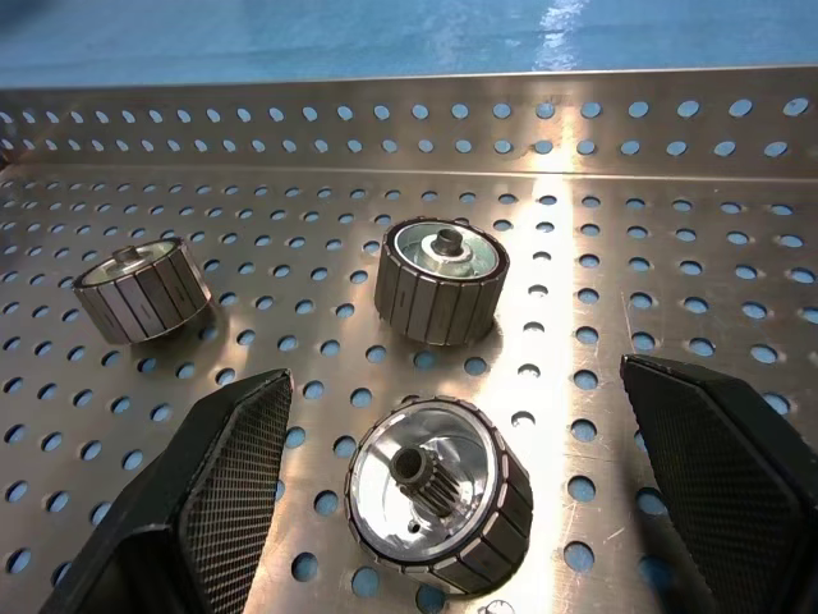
Report the depth value at the metal roller near x=441, y=269.
Answer:
~14.1 cm
What's the actual width across the metal roller near x=441, y=269?
Answer:
~3.5 cm
